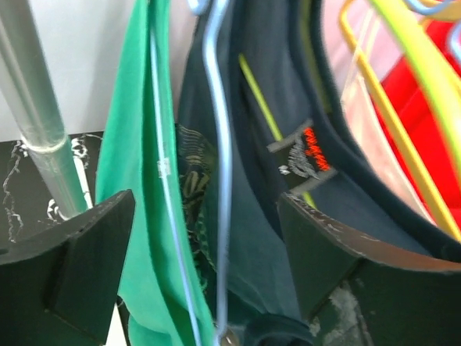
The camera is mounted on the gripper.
Q: You're trying to reach the green garment at (158,326). Move left or right?
A: Left.
Q: does the red garment at (402,90) fall within 0.9 m of gripper tips
A: Yes.
